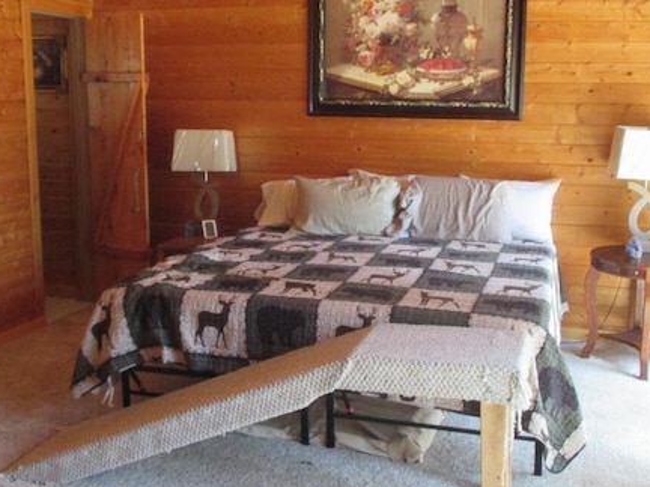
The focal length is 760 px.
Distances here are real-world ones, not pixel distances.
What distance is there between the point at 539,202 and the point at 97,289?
2.94 m

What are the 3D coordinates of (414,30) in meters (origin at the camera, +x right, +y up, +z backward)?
(0.53, 1.27, -4.47)

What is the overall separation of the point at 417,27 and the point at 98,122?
215 centimetres

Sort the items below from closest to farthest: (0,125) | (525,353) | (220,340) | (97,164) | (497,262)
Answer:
(525,353), (220,340), (497,262), (0,125), (97,164)

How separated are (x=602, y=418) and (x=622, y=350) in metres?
0.98

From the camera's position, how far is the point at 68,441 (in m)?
2.87

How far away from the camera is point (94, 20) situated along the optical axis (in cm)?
480

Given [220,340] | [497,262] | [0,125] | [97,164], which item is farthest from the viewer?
[97,164]

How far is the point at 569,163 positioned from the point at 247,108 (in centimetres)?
201

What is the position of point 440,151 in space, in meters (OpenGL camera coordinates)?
(0.69, 0.56, -4.56)

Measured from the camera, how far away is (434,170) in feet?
15.0

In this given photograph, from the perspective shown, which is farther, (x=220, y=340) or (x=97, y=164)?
(x=97, y=164)

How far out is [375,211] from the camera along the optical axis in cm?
417

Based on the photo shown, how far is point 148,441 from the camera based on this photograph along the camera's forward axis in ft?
8.63

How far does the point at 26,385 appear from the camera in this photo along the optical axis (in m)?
3.76

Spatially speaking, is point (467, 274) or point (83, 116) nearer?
point (467, 274)

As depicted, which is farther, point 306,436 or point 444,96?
point 444,96

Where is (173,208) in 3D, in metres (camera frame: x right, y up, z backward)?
(-1.03, 0.24, -5.15)

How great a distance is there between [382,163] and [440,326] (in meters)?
2.05

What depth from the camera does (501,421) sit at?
7.92 ft

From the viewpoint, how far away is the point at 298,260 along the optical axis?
3.64 meters

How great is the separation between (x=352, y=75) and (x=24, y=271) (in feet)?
7.61

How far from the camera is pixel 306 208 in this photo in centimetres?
428
